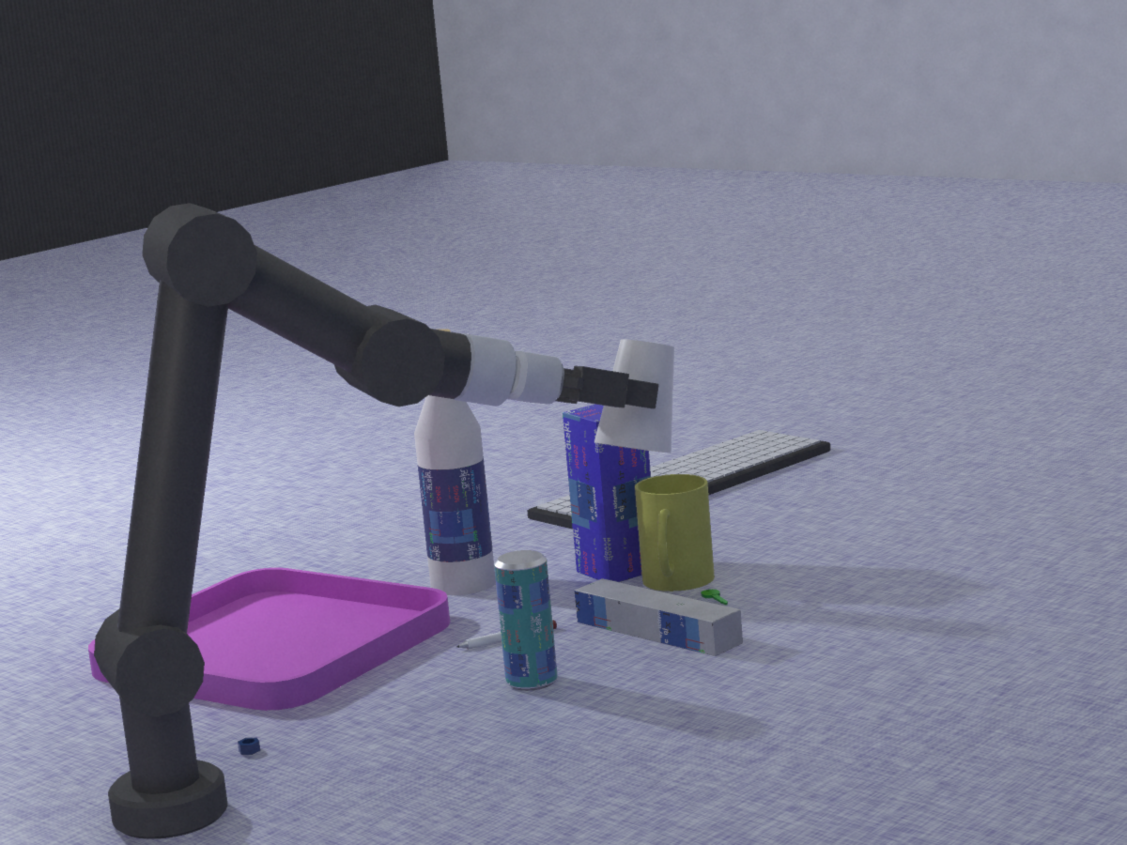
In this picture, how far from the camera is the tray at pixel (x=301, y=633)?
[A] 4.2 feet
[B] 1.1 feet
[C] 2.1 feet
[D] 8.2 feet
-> [D] 8.2 feet
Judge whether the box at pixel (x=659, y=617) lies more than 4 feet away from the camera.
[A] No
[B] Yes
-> [B] Yes
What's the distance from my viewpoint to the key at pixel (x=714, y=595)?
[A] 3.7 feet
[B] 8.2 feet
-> [B] 8.2 feet
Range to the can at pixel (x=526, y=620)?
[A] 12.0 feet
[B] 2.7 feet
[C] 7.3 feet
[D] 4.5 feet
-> [C] 7.3 feet
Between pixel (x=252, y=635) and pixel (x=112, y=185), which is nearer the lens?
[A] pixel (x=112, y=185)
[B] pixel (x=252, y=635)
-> [B] pixel (x=252, y=635)
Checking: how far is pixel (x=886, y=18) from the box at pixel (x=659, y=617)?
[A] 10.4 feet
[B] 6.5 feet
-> [A] 10.4 feet
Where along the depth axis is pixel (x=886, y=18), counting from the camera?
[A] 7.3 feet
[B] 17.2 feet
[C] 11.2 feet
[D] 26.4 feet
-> [B] 17.2 feet
